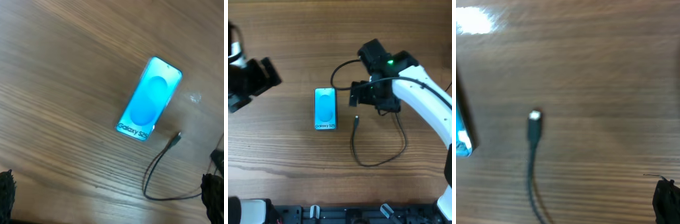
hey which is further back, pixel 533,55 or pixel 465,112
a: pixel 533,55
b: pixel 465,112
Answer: b
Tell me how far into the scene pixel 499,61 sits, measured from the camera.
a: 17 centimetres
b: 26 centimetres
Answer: a
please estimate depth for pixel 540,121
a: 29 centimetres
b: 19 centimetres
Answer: b
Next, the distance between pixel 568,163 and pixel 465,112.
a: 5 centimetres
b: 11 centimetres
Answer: b
